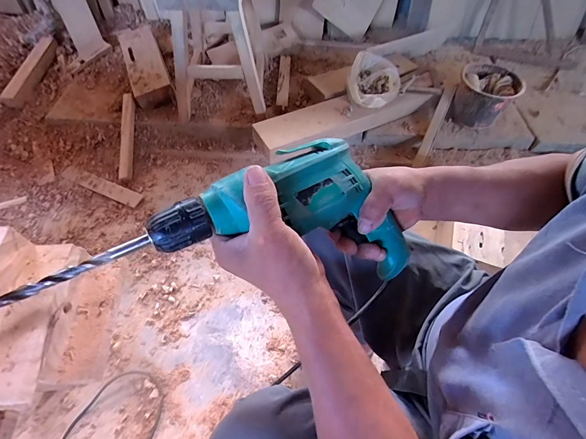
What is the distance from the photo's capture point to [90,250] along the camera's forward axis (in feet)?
3.403

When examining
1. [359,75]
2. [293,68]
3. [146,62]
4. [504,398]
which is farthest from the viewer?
[293,68]

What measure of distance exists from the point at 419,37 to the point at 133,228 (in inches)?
53.52

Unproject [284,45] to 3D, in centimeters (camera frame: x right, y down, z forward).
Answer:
(-4.1, -81.2, 145.3)

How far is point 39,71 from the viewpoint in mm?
1420

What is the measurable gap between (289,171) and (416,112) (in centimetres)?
112.3

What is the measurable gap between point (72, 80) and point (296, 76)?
39.42 inches

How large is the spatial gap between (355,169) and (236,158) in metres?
0.986

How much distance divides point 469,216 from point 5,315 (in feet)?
1.550

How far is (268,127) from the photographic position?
1.146m

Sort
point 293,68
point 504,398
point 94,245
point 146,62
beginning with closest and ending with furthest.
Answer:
point 504,398 < point 94,245 < point 146,62 < point 293,68

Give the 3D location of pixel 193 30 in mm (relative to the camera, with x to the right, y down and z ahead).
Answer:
(-410, -783, 1291)

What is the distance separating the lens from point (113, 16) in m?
1.607

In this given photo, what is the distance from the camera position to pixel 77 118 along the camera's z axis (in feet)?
4.129

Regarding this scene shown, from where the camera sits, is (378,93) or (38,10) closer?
(378,93)

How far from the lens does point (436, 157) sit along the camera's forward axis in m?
1.303

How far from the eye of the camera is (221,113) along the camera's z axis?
130.2 cm

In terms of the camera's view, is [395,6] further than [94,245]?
Yes

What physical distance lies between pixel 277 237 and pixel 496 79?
49.41 inches

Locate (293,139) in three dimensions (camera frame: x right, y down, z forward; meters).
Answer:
(0.001, -0.288, 1.127)

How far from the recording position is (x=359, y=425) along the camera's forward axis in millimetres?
259

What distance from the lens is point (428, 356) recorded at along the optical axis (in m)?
0.433
